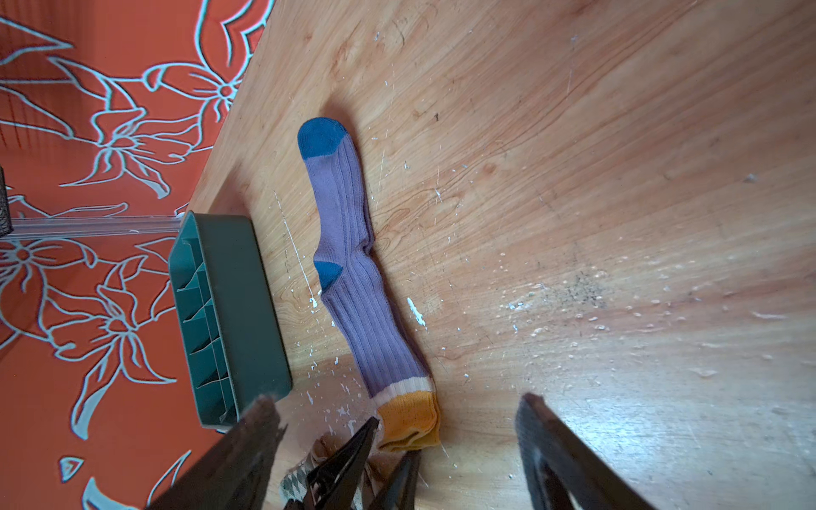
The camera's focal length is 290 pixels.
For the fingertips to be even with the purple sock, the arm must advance 20.3 centimeters.
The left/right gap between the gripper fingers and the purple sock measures 4.6 centimeters left.
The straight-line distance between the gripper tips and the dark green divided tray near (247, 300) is 41.7 centimeters.
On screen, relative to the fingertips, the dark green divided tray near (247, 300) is higher.
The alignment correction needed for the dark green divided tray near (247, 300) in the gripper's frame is 23.0 centimeters left and 17.8 centimeters down.
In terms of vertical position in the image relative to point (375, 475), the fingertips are further up.
